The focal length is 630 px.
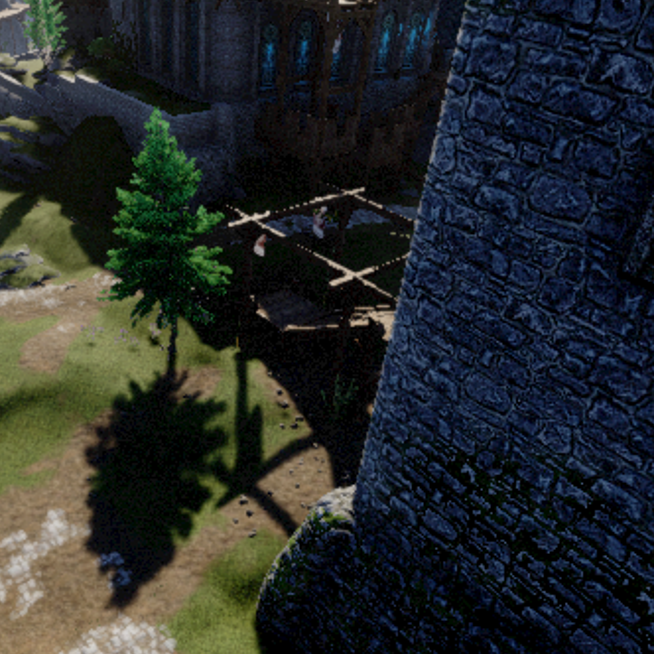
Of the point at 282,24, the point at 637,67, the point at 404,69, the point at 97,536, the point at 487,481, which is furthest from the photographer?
the point at 404,69

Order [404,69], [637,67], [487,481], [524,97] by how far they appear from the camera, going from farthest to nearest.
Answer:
[404,69]
[487,481]
[524,97]
[637,67]

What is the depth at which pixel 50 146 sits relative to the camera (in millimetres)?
49249

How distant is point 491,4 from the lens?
1009 centimetres

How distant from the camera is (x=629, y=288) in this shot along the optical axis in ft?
32.0

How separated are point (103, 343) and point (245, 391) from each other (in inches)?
319

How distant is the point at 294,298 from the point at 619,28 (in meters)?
24.6

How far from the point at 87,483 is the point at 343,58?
36.6 metres

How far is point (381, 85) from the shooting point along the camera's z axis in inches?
2016

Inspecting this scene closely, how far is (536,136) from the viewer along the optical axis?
10.1 metres

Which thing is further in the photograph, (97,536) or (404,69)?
(404,69)

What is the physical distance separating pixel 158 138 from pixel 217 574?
1643 centimetres

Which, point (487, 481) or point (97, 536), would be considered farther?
point (97, 536)

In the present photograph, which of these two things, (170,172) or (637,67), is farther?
(170,172)

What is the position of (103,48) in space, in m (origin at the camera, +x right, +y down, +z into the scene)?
(-18.72, -22.73, 52.24)

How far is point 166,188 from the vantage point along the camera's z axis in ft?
83.4

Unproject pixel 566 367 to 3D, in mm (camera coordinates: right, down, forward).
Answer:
(3673, 718, 10757)

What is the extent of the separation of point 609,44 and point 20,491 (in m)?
22.4

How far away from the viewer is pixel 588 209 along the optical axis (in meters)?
9.88

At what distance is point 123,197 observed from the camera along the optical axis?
2479cm

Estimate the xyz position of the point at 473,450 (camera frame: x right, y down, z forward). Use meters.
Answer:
(2.72, 2.43, 12.57)

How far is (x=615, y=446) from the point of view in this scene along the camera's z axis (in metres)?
10.5

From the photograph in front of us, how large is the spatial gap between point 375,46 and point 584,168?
1693 inches
